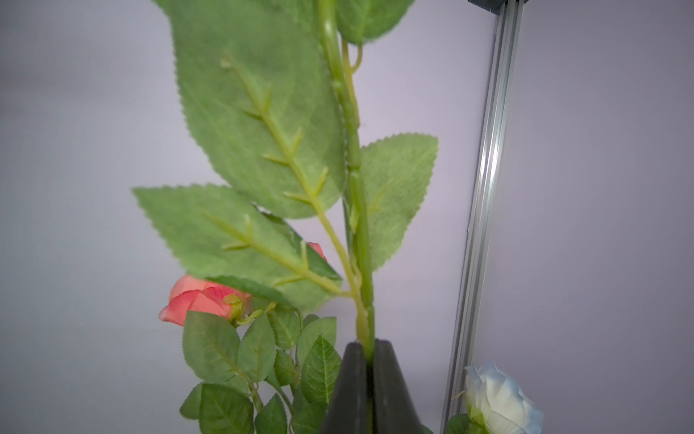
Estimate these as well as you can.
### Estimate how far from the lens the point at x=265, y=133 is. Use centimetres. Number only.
6.7

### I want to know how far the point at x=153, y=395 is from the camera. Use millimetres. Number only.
386

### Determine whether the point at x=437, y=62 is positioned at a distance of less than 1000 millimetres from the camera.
yes

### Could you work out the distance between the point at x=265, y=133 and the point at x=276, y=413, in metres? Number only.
0.218

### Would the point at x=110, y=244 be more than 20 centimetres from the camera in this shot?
yes

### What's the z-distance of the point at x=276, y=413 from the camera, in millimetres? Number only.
197

